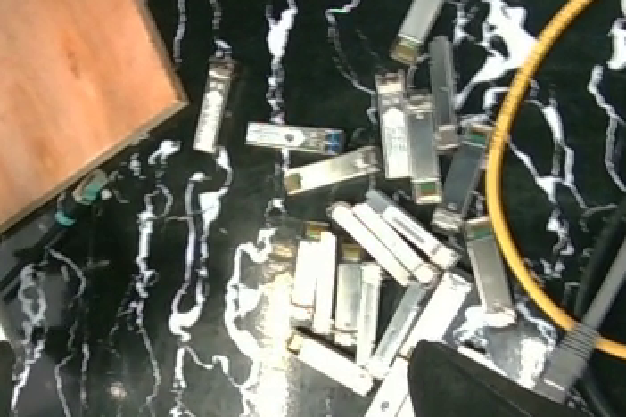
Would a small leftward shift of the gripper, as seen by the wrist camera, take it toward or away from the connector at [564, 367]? away from
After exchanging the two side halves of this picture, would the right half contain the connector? no
